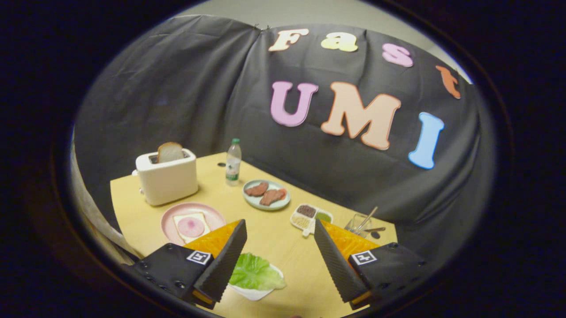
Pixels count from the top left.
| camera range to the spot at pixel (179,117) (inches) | 27.2 |
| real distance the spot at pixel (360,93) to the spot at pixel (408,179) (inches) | 22.0 |
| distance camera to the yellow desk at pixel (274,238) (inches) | 16.3 |
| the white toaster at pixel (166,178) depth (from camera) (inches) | 13.3 |
